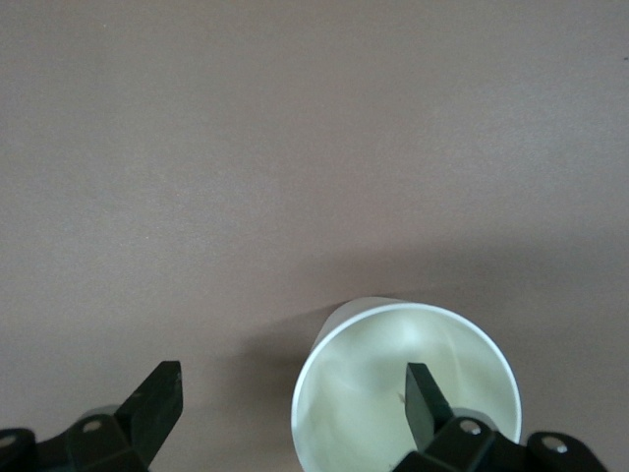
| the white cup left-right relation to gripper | right |
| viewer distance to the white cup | 7 inches |
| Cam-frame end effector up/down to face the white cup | down |
